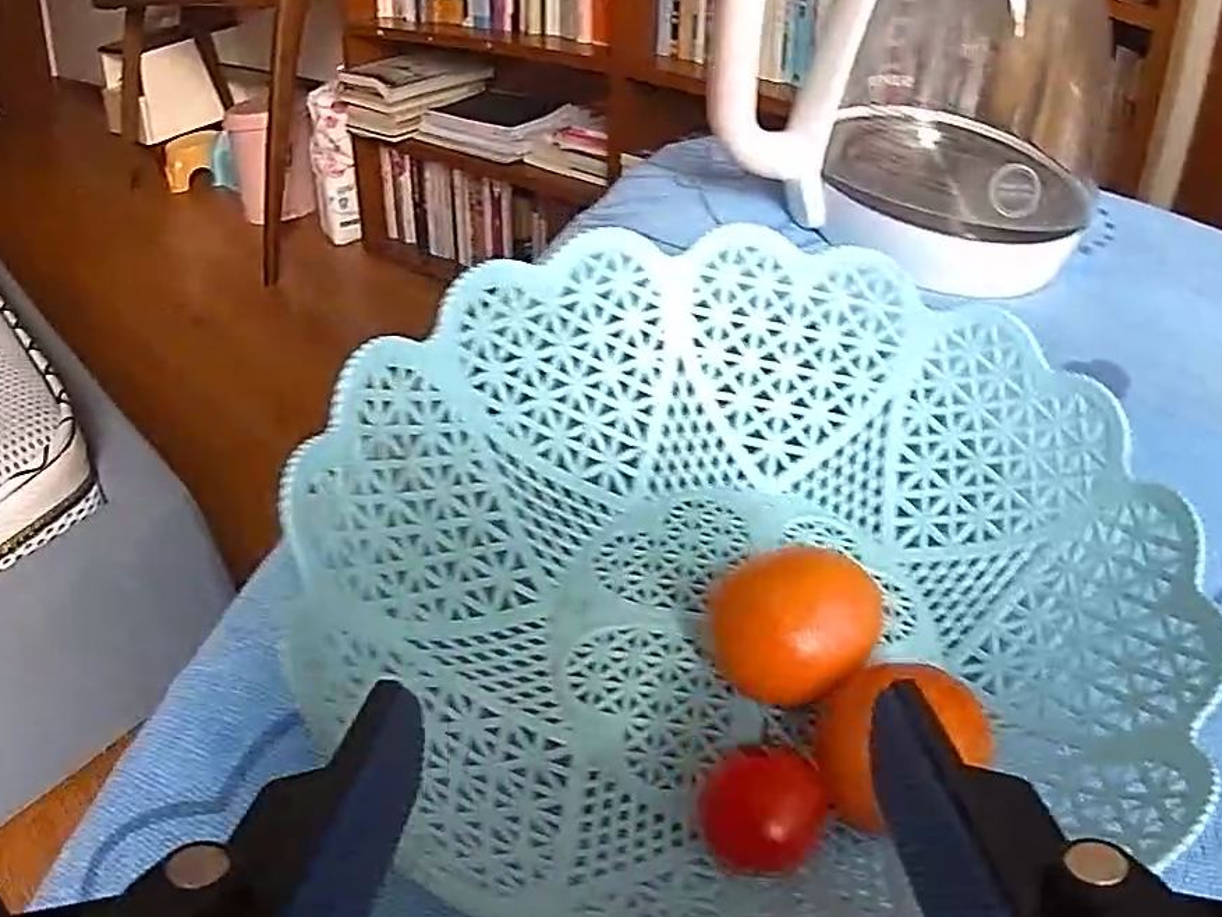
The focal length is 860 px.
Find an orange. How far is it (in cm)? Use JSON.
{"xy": [790, 620], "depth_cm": 18.1}
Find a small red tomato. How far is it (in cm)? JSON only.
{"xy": [760, 808], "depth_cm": 16.4}
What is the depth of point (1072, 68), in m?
0.311
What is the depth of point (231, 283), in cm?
190.1
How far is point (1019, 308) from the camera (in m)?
0.354
